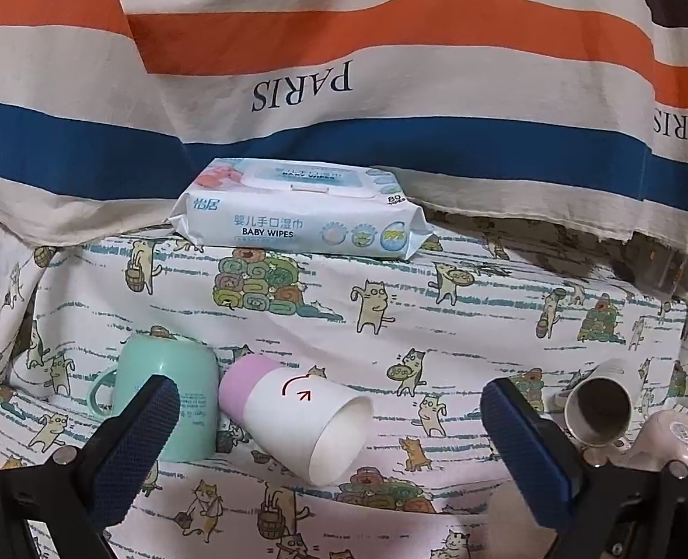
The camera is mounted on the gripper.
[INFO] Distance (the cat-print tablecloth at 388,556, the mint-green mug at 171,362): 205 millimetres.
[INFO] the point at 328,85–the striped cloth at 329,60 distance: 29 millimetres.
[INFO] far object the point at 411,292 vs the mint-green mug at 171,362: The point at 411,292.
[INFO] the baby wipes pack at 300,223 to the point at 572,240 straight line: 459 millimetres.
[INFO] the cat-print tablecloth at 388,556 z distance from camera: 180 millimetres.
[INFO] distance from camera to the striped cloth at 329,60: 317 millimetres.
